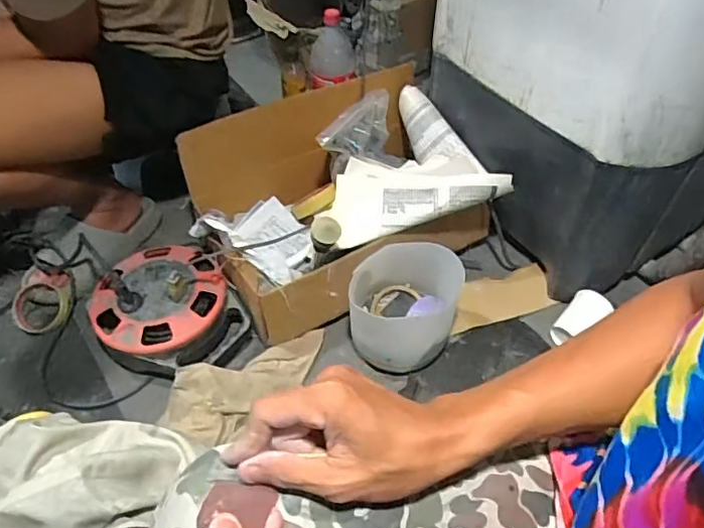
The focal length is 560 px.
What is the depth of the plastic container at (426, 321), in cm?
86.3
